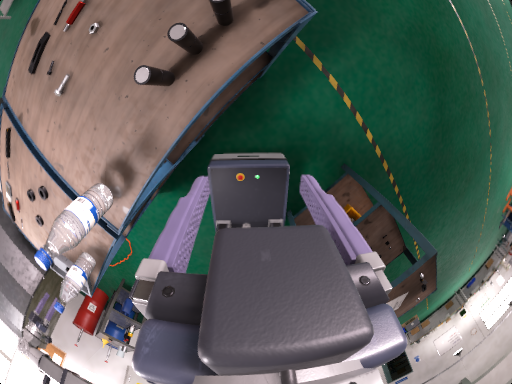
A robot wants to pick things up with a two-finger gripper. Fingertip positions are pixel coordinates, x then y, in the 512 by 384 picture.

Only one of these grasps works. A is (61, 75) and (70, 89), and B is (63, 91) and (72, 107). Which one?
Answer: A

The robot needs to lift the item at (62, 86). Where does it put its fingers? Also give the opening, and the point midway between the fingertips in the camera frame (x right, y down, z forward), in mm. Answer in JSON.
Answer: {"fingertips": [[58, 101], [71, 70]], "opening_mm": 75, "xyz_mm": [-389, -215, 205]}

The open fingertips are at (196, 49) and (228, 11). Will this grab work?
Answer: No

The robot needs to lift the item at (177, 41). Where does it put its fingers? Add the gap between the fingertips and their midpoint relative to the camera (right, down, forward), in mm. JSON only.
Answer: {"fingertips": [[172, 51], [198, 26]], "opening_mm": 46, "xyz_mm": [-89, -193, 176]}

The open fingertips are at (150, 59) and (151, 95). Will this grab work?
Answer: Yes

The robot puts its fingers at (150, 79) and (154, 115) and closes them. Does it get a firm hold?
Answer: No

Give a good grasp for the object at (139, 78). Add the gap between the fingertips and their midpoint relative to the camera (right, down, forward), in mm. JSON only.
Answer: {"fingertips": [[149, 92], [157, 60]], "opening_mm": 47, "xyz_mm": [-135, -152, 196]}

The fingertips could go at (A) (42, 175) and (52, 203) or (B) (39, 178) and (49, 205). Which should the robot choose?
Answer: B

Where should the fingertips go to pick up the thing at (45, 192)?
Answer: [[39, 182], [49, 201]]

